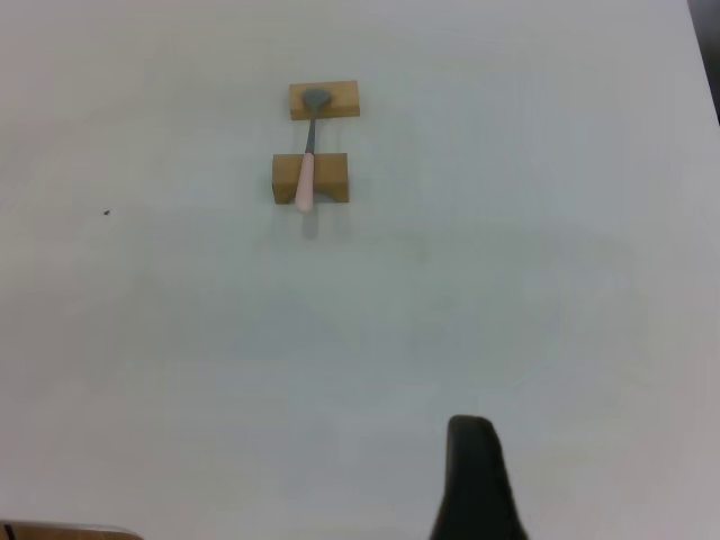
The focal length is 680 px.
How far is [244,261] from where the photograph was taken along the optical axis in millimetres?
495

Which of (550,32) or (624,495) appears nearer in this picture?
(624,495)

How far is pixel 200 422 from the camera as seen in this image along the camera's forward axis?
1.436 feet

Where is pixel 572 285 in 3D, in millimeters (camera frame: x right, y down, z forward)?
(152, 6, 482)

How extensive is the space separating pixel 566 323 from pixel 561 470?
0.330ft

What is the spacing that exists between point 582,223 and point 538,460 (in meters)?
0.183

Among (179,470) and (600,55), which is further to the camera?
(600,55)

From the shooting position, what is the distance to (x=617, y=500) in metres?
0.411

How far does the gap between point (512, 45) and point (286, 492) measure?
41.7 cm

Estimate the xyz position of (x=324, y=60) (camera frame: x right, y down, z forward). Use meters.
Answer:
(-0.026, -0.186, 0.590)

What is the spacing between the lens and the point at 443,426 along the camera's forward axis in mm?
434

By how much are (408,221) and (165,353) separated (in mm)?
198

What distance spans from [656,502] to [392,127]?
1.075ft

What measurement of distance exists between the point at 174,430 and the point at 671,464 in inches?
12.12

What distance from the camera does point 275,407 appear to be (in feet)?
1.448

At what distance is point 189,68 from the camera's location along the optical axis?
0.586 meters

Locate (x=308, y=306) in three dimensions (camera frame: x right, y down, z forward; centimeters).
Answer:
(-3.2, 2.1, 47.7)

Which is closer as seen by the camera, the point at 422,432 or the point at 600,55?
the point at 422,432

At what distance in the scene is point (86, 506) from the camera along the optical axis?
1.361ft

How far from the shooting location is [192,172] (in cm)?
53.3

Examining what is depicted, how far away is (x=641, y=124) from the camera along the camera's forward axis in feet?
1.816
